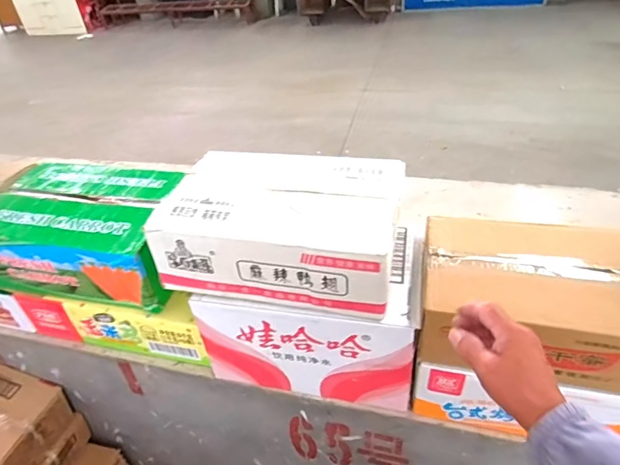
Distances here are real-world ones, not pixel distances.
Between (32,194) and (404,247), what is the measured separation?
742 millimetres

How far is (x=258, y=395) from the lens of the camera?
0.869 metres

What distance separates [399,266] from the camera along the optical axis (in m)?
0.754

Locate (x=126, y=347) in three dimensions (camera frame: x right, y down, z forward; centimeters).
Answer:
(-39.2, 24.4, 90.9)

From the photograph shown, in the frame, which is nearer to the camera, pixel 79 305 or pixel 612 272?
pixel 612 272

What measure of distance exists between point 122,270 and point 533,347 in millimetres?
635

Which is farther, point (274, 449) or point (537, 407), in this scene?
point (274, 449)

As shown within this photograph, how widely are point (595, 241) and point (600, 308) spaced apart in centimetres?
15.8

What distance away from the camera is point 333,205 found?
0.670 meters

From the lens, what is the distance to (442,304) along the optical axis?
0.620 m

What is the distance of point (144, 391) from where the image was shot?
3.268 feet

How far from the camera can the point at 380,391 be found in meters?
0.775

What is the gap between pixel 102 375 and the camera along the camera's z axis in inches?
39.80

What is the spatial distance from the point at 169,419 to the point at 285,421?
0.341m

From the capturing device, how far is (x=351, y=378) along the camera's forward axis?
776 millimetres

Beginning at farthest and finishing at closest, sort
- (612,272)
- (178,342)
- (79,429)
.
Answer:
(79,429) → (178,342) → (612,272)

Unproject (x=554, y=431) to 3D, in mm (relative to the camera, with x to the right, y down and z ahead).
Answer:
(231, 188, 421)

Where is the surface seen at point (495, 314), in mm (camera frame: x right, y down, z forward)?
(202, 90, 483)

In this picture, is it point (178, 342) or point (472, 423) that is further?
point (178, 342)

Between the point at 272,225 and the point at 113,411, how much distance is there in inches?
32.49

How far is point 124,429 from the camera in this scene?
120.5 cm

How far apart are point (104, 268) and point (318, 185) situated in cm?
41.0

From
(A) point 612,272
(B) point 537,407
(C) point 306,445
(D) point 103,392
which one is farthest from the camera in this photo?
(D) point 103,392
